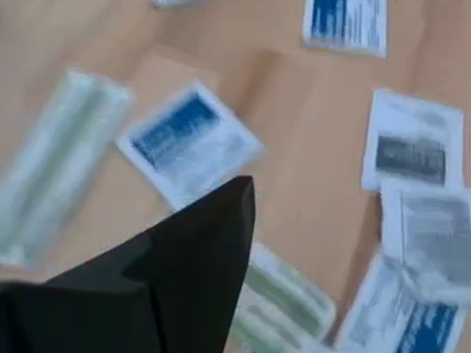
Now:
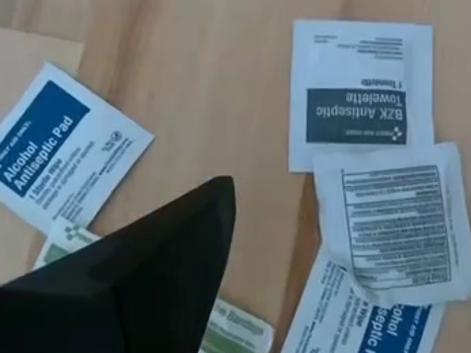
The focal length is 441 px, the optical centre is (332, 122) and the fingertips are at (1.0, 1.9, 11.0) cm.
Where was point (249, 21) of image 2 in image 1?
[342, 85]
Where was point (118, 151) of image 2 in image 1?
[237, 151]
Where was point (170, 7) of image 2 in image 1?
[289, 66]
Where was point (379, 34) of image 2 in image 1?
[430, 110]
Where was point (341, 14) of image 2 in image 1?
[406, 92]
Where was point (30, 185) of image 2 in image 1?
[165, 163]
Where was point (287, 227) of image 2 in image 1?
[355, 228]
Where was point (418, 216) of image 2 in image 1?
[453, 235]
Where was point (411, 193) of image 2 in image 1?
[449, 217]
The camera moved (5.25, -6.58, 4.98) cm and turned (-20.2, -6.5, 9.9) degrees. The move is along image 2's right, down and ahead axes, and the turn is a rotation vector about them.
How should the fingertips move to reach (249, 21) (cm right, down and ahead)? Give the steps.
Same point in image 1: (342, 85)
Lens distortion: small
With the camera's turn undone = (342, 85) rotated by (20.2, 6.5, -9.9) degrees = (374, -90)
Disparity in x = 374 − 249 = 125 px
Pixels from centre = 374 − 332 = 42 px
Depth = (focal length × move right − pixels from centre × move ahead) / disparity = (441 × 5.25 − 42 × 4.98) / 125 = (2315.25 − 209.16) / 125 = 2106.09 / 125 = 16.8 cm
Right of the camera = (x − centre x) × depth / focal length = (249 − 332) × 16.8 / 441 = -3.2 cm
Down from the camera = (y − centre y) × depth / focal length = (21 − 122) × 16.8 / 441 = -3.8 cm
From the fingertips = (right, down, depth) − fingertips = (-3.2, -3.8, 16.8) − (1.0, 1.9, 11.0) = (-4.2, -5.7, 5.8) cm
Is that point where the fingertips would close? no
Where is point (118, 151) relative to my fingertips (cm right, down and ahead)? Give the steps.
Same point in image 1: (237, 151)
Lens distortion: small
With the camera's turn undone = (237, 151) rotated by (20.2, 6.5, -9.9) degrees = (279, 6)
Disparity in x = 279 − 118 = 161 px
Pixels from centre = 279 − 332 = -53 px
Depth = (focal length × move right − pixels from centre × move ahead) / disparity = (441 × 5.25 − (-53) × 4.98) / 161 = (2315.25 − (-263.94)) / 161 = 2579.19 / 161 = 16.0 cm
Right of the camera = (x − centre x) × depth / focal length = (118 − 332) × 16.0 / 441 = -7.8 cm
Down from the camera = (y − centre y) × depth / focal length = (151 − 122) × 16.0 / 441 = 1.1 cm
From the fingertips = (right, down, depth) − fingertips = (-7.8, 1.1, 16.0) − (1.0, 1.9, 11.0) = (-8.8, -0.8, 5.0) cm
Is that point where the fingertips would close? no
